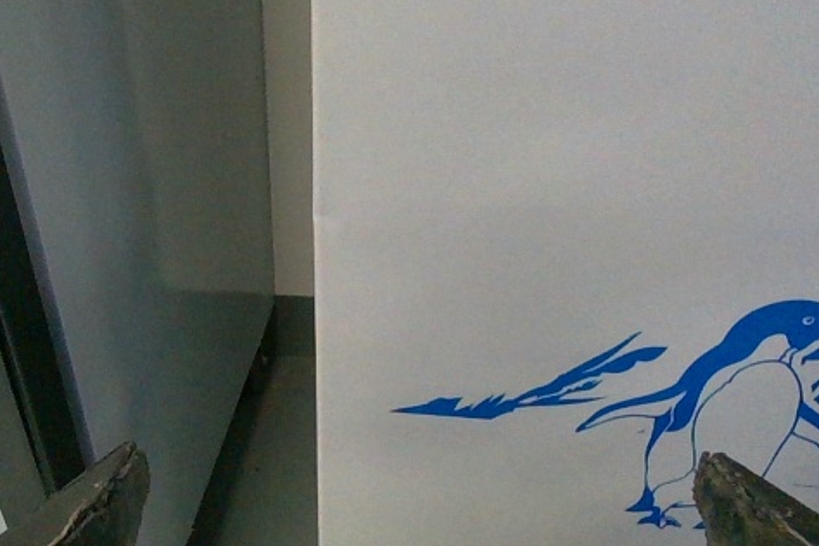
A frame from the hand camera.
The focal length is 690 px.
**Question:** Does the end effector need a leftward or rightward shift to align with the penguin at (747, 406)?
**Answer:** right

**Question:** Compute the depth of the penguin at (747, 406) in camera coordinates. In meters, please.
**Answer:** 0.293 m

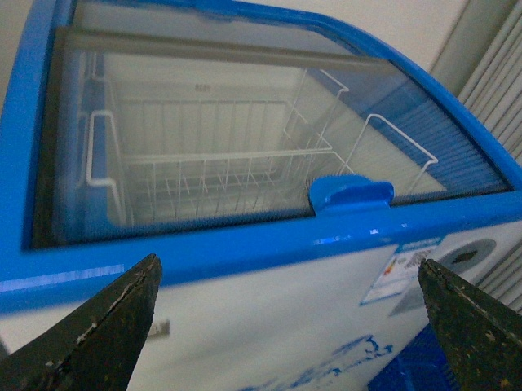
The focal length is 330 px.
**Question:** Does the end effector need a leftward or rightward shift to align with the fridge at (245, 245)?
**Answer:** left

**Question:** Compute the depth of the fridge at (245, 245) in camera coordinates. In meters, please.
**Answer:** 0.228 m

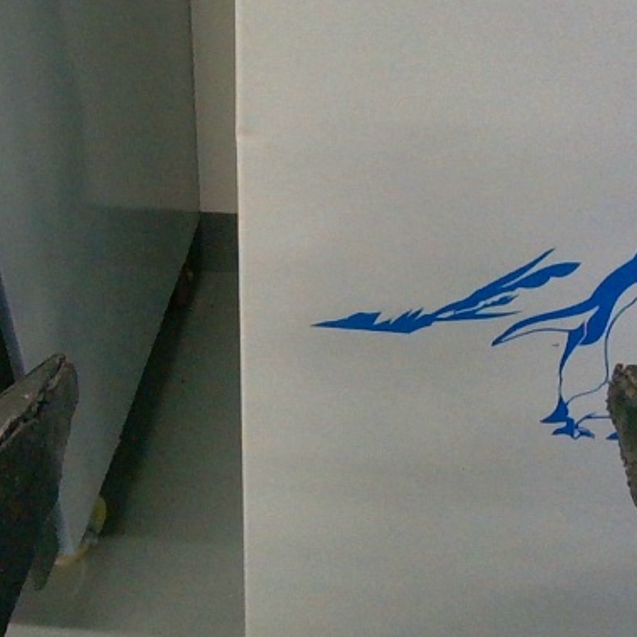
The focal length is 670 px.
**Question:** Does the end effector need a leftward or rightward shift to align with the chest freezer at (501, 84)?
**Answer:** right

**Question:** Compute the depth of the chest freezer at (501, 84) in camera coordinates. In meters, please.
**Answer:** 0.242 m

